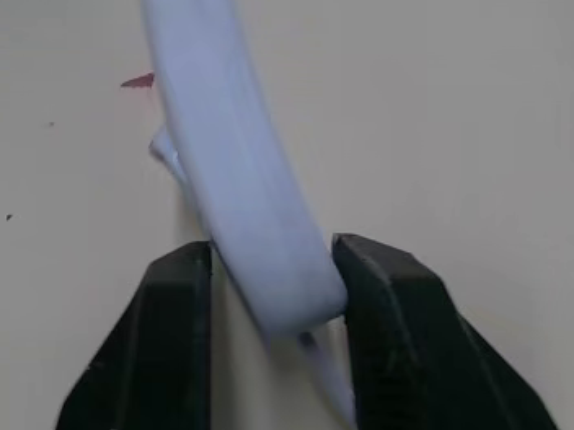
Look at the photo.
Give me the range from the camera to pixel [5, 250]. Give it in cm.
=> Roughly 11.2 centimetres from the viewpoint.
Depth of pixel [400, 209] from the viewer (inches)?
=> Its depth is about 4.7 inches.
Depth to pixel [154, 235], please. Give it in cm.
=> About 11.5 centimetres.
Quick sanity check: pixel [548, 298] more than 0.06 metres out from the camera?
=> Yes
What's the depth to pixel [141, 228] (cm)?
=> The depth is 11.5 centimetres.
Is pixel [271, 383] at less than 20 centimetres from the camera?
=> Yes
